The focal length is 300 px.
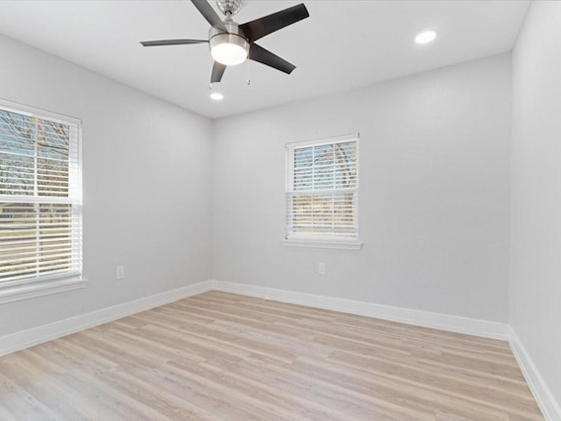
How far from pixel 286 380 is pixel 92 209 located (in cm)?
256

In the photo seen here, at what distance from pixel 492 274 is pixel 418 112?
69.2 inches

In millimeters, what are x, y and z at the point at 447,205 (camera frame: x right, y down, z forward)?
(1678, -55, 3068)

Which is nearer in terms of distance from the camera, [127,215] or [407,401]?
[407,401]

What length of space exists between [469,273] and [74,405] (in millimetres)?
3348

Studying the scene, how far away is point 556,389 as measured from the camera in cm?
164

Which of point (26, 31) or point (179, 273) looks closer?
point (26, 31)

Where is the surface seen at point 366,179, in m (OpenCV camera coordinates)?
(1.00, -0.36, 3.51)

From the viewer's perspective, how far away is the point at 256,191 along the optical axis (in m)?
4.32

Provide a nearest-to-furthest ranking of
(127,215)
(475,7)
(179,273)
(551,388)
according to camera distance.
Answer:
1. (551,388)
2. (475,7)
3. (127,215)
4. (179,273)

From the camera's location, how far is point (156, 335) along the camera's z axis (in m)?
2.88

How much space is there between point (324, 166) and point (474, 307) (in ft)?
7.18

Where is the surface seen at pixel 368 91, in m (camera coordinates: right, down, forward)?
(1.02, -1.38, 3.51)

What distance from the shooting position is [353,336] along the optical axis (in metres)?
2.90

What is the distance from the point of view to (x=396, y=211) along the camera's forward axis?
131 inches

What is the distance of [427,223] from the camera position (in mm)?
3170

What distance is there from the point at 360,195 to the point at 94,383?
301 cm

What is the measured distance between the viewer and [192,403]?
6.03 feet

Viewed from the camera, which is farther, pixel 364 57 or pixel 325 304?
pixel 325 304

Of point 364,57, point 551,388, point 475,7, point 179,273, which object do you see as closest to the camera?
point 551,388

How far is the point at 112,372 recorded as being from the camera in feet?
7.19

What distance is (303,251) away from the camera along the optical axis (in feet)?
12.9

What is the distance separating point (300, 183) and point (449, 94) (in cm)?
191
